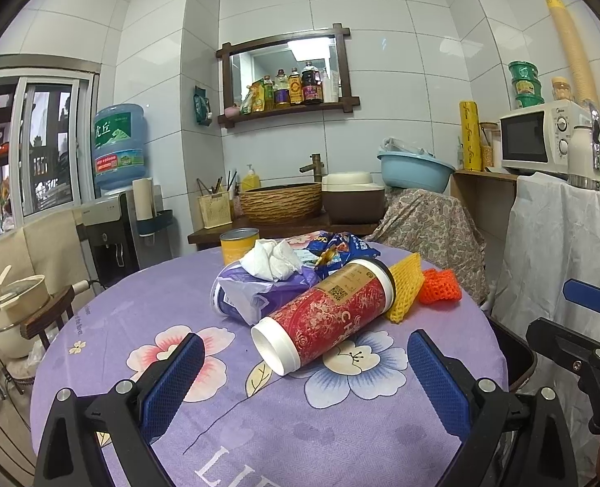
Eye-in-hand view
Estimate the distance between the camera and the spot at pixel (322, 292). Roughly is fine.

Roughly 275 mm.

At what distance from the camera does the spot at pixel (280, 294) appear? Roughly is fine.

The spot at pixel (280, 294) sits about 298 mm away.

I need to know which of the spot at pixel (480, 390) and the spot at pixel (370, 436) is farther from the camera.

I think the spot at pixel (370, 436).

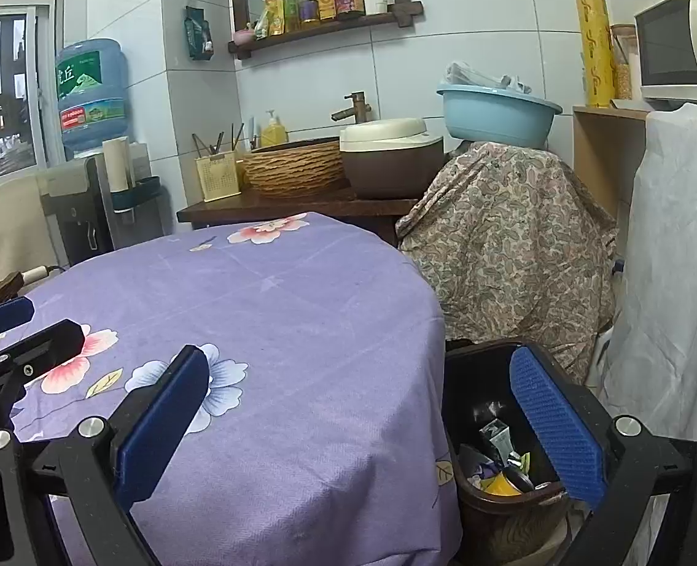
Estimate the distance between the camera and the spot at pixel (93, 298). Roughly is fine.

Roughly 530 mm.

At what distance from the camera does the spot at pixel (168, 228) appear? Roughly is fine.

The spot at pixel (168, 228) sits about 1280 mm away.

I need to know which of the spot at pixel (498, 512) and the spot at pixel (469, 306) is farther from the camera.

I think the spot at pixel (469, 306).

